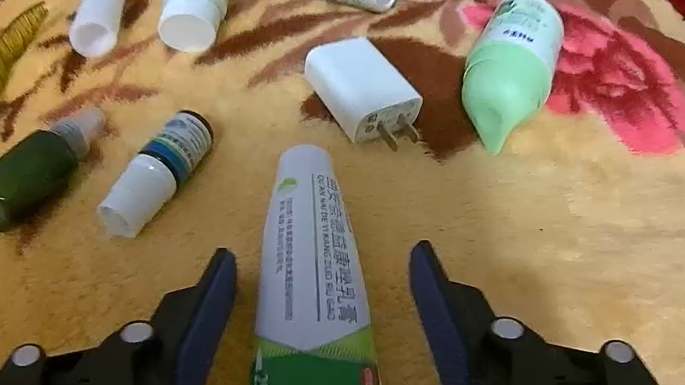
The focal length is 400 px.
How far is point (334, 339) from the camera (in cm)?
10.0
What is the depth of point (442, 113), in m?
0.20
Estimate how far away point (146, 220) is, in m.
0.14
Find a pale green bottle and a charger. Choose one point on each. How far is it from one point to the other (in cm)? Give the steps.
Pale green bottle: pixel (508, 71), depth ~ 17.5 cm
Charger: pixel (354, 80), depth ~ 19.0 cm
Gap across the image ~ 7.5 cm
Depth gap = 19.0 - 17.5 = 1.5 cm
Total distance = sqrt(gap across the image**2 + depth gap**2) = sqrt(7.5**2 + 1.5**2) = 7.6 cm
